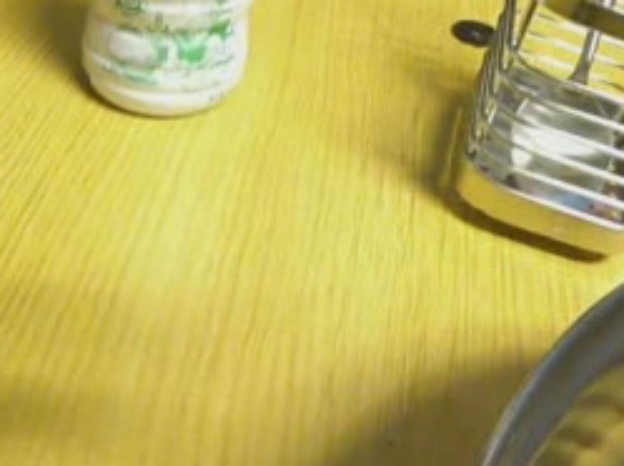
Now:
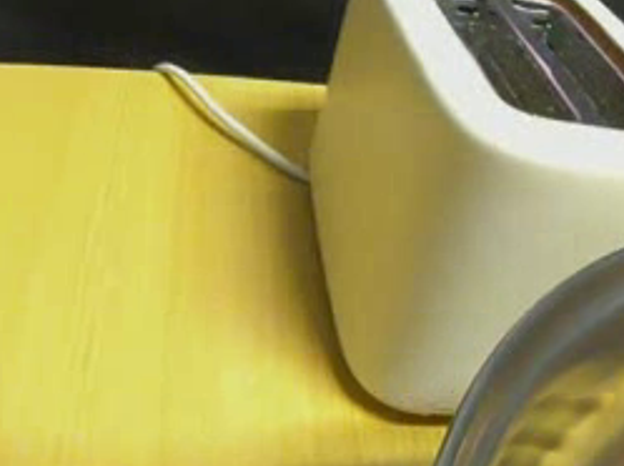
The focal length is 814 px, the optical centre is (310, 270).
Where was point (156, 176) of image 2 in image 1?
out of view
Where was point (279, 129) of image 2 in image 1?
out of view
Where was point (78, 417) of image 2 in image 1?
out of view
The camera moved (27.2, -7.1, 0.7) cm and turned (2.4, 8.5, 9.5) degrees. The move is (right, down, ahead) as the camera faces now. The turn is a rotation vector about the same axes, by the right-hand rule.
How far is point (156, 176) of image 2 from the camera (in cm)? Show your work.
Match in image 1: out of view, so can't triangulate
Depth by eye ~ 47.0 cm
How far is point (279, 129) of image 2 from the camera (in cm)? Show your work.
Match in image 1: out of view, so can't triangulate
Depth by eye ~ 53.1 cm
